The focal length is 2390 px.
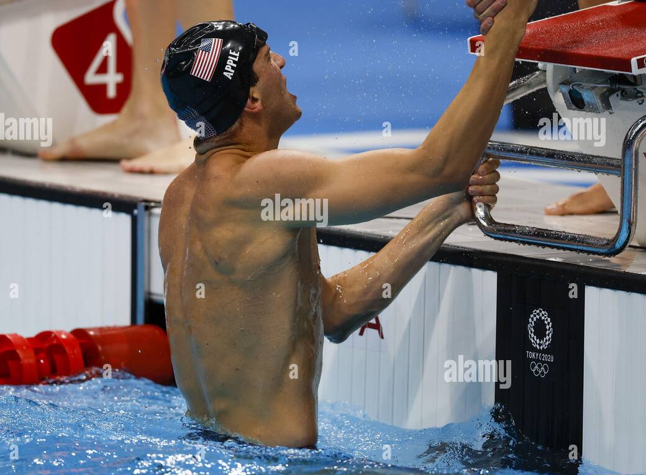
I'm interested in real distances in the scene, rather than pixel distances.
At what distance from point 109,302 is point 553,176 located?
2811mm

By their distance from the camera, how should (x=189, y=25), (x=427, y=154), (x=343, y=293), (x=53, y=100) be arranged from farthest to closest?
(x=53, y=100) → (x=189, y=25) → (x=343, y=293) → (x=427, y=154)

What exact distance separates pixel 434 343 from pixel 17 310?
284cm

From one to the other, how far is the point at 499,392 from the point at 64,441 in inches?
52.9

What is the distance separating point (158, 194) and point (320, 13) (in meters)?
16.4

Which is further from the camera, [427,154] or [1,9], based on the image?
[1,9]

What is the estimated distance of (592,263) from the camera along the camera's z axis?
572 cm

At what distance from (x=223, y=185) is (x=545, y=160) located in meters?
1.19

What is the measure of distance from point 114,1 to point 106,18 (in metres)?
0.09

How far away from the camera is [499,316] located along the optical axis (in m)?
6.09

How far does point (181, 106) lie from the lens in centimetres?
479

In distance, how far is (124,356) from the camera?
7.35 meters

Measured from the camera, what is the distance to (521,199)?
8142 millimetres

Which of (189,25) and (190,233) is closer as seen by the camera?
(190,233)

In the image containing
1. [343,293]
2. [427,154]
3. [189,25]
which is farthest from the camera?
[189,25]

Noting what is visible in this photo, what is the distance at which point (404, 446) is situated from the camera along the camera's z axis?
6186mm

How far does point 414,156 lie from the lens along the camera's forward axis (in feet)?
14.6

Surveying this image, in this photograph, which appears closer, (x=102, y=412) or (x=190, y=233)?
(x=190, y=233)

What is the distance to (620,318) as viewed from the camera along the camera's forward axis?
18.2ft

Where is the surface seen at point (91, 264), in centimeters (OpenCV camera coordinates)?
(-81, 9, 840)

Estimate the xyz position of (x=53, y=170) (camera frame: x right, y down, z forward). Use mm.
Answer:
(-1072, -266, 9480)

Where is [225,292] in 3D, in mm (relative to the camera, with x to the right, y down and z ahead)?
(-199, 112, 4853)

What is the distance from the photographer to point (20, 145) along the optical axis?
34.8 ft
